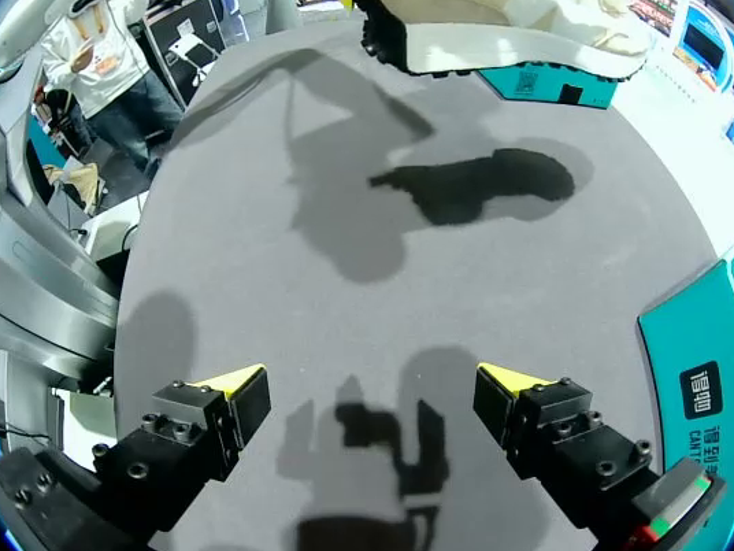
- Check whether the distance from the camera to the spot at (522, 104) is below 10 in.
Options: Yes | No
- No
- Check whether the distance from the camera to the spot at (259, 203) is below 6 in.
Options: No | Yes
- No
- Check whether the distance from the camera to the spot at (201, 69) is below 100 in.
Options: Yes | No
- Yes
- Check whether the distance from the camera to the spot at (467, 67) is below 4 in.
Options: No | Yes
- No
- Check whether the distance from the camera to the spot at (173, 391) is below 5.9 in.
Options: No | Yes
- Yes
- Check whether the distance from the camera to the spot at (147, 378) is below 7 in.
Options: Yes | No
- No
